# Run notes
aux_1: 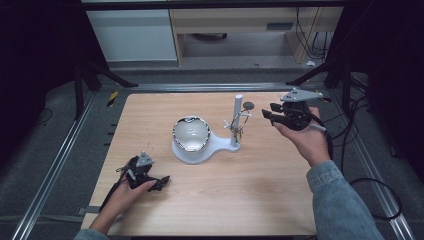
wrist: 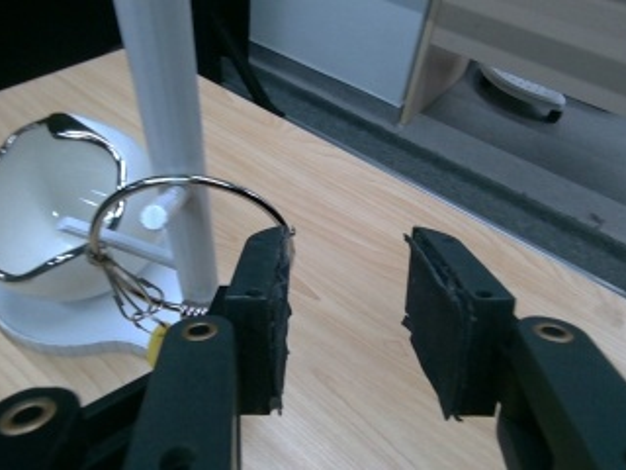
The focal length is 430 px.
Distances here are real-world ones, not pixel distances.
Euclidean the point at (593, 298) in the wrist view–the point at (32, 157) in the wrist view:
49.2 cm
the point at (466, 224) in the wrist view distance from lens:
44.0 cm
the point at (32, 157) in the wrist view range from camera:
32.4 cm
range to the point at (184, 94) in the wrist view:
13.5 cm
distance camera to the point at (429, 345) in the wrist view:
9.0 cm
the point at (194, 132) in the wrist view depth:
14.7 cm
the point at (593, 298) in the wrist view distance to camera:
38.8 cm
